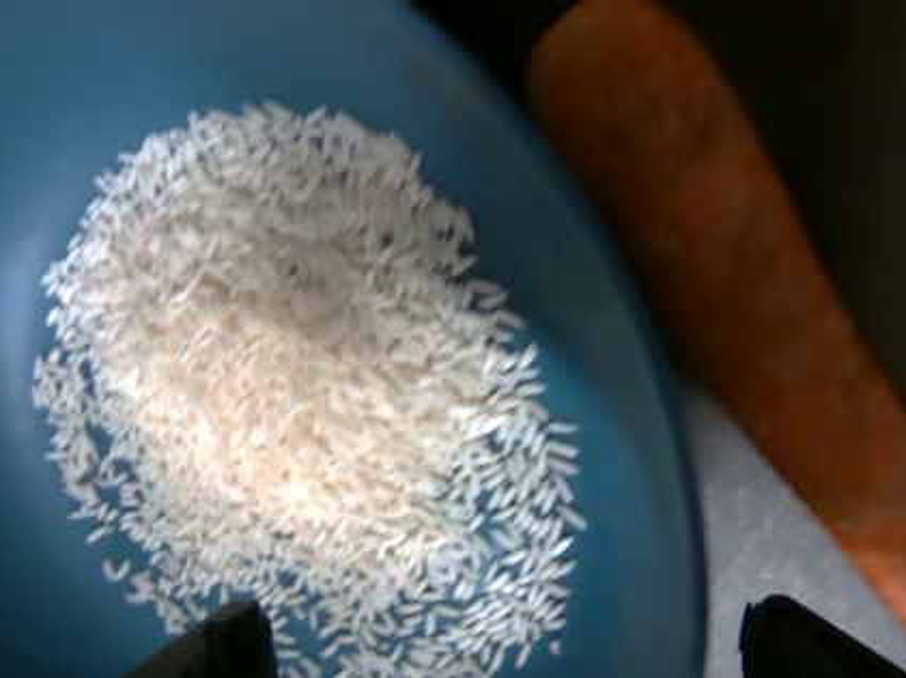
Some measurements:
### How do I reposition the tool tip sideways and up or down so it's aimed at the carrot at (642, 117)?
Right 0.8 inches / up 2.5 inches.

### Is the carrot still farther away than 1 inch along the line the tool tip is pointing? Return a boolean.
True

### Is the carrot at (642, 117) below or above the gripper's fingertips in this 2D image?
Above.

